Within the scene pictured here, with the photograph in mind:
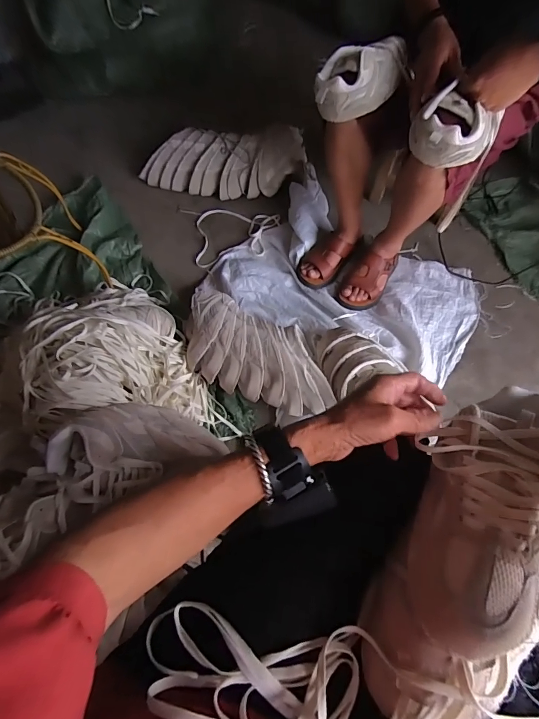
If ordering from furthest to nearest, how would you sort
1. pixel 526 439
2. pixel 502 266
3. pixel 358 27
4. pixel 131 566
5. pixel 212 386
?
1. pixel 358 27
2. pixel 502 266
3. pixel 212 386
4. pixel 526 439
5. pixel 131 566

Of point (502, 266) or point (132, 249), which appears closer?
point (502, 266)

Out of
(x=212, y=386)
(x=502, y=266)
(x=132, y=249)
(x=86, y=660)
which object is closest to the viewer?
(x=86, y=660)

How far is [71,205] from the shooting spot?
173.3 cm

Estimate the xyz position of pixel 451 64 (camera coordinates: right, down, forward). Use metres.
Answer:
(0.386, -0.624, 0.809)

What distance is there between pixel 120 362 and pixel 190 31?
1697 millimetres

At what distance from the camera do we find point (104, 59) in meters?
1.738

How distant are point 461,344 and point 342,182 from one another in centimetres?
60.9

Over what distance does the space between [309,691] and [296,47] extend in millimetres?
2213

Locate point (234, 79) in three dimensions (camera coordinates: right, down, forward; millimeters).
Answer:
(-169, -1373, 1870)

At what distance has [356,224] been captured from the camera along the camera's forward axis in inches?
48.24

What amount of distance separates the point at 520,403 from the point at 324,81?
2.497ft

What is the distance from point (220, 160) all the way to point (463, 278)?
103.9cm

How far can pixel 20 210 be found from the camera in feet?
3.625

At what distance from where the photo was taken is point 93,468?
58.1 cm

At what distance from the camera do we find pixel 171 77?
1835 mm

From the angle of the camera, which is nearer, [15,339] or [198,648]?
[198,648]

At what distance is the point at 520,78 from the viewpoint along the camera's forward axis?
67.8 centimetres

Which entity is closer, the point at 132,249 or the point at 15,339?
the point at 15,339

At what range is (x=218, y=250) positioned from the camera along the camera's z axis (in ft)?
4.840

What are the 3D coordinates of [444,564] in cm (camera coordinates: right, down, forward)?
(14.9, 17.4, 32.5)

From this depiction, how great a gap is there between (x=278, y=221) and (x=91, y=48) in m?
1.194

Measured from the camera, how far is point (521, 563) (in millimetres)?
314
